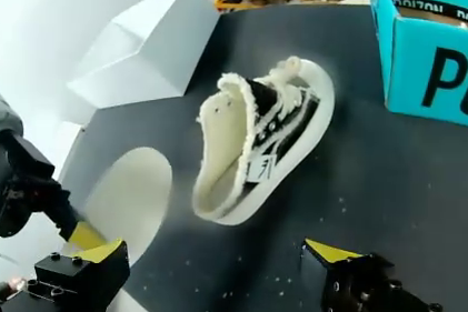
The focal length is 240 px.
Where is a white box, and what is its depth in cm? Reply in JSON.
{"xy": [143, 57], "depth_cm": 37.8}
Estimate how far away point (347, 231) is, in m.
0.233
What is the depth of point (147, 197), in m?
0.227
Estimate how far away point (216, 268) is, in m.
0.296
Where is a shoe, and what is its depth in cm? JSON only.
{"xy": [262, 123], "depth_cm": 23.1}
